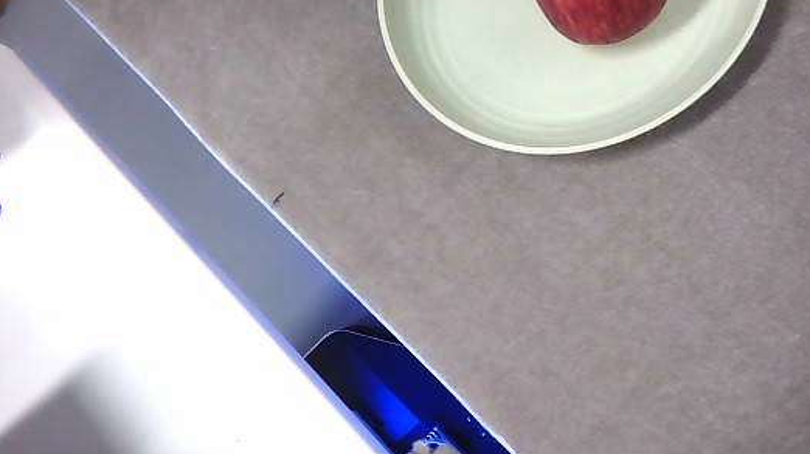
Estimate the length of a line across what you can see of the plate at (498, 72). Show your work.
Real size ≈ 17.5 cm
Edge pixels: (390, 58), (736, 58)
Size in the image = 736 - 390 = 346 px
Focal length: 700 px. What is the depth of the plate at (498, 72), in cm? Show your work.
Distance = focal length · real size / size in the image = 700 · 17.5 / 346 = 35.4 cm
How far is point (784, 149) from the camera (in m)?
0.35
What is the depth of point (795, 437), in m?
0.33
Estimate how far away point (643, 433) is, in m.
0.35
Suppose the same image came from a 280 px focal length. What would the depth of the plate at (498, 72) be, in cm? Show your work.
Distance = focal length · real size / size in the image = 280 · 17.5 / 346 = 14.2 cm
